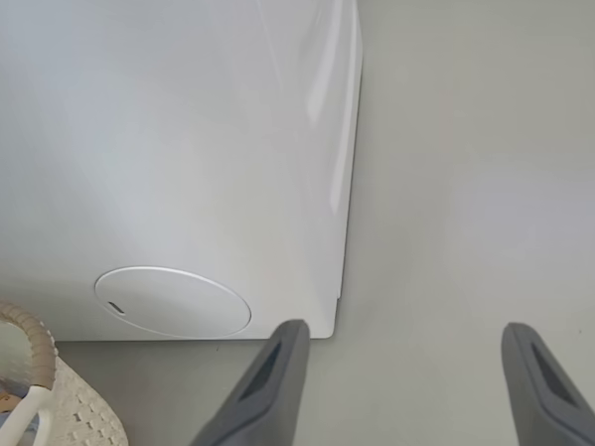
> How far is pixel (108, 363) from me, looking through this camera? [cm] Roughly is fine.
43 centimetres
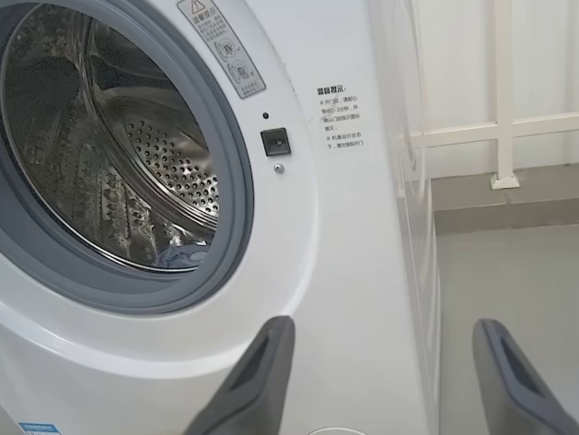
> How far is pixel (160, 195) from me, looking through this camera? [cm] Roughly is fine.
85 centimetres
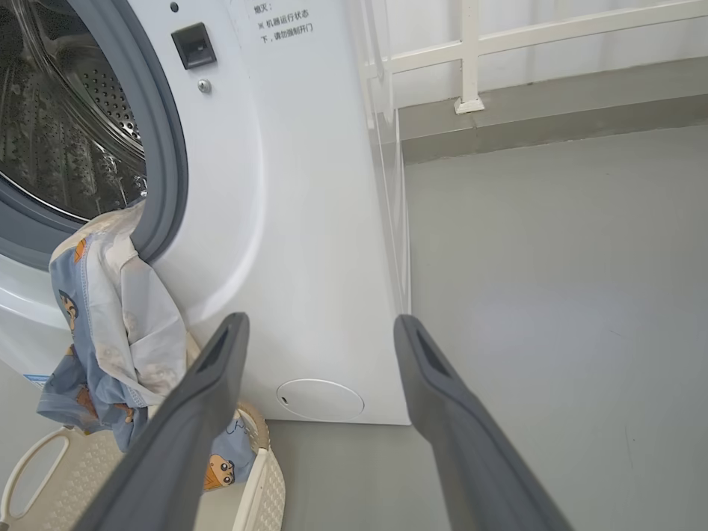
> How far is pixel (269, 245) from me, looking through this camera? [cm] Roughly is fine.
28 centimetres
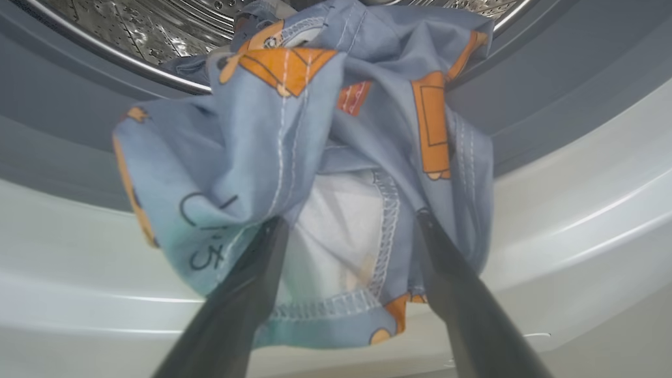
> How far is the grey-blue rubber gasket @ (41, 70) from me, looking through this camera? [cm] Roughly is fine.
12 centimetres
